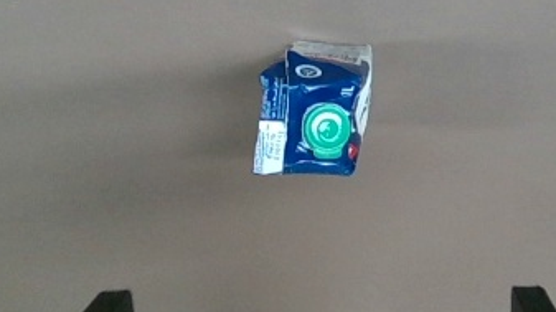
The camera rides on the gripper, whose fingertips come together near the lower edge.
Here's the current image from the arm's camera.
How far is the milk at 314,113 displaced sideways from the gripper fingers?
0.8 inches left.
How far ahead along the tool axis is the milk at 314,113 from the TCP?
10.3 inches.
